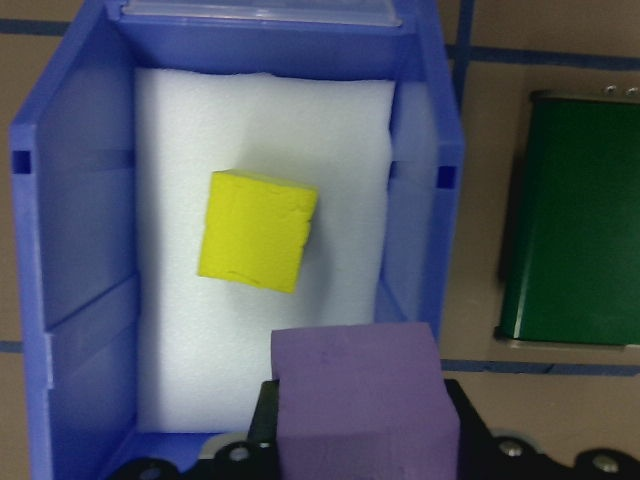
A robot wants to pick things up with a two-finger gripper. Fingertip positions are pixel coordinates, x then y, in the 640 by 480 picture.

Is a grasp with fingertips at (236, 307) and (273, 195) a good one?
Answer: No

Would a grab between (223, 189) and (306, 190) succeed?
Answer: No

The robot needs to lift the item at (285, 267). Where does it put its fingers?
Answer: [[195, 214], [324, 239]]

